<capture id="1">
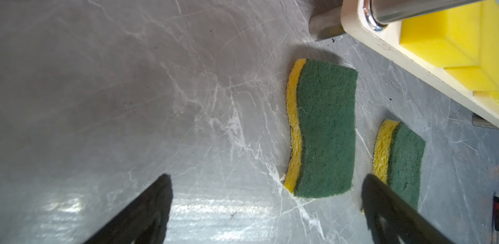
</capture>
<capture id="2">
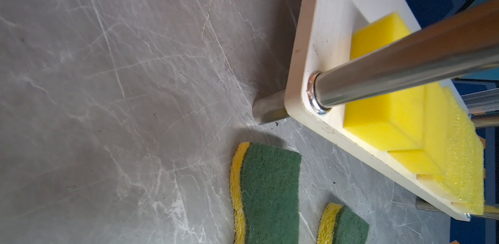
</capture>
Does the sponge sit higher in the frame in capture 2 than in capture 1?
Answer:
no
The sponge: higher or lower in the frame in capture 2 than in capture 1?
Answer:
lower
